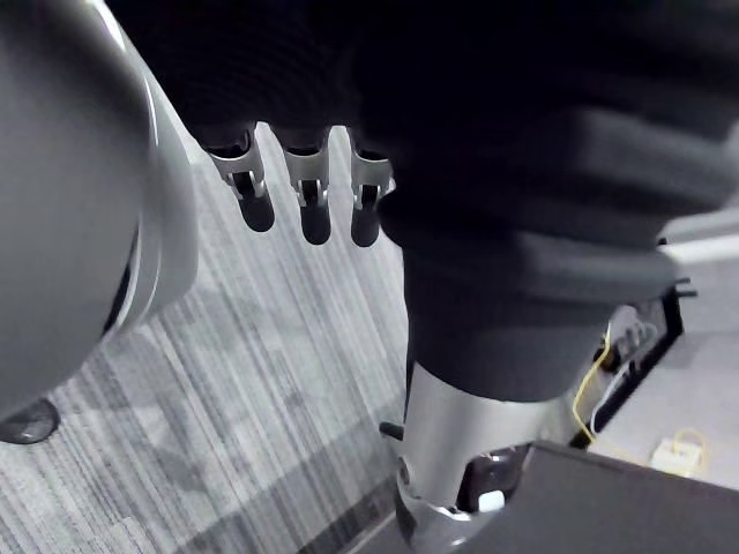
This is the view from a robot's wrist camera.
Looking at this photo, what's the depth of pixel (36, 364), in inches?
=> 5.3 in
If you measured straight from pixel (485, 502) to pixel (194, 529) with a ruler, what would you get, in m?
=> 0.649 m
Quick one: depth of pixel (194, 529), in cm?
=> 54.7 cm
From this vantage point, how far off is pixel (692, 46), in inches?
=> 1.4 in
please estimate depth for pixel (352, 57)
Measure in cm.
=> 5.1 cm
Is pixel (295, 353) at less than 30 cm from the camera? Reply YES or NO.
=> NO
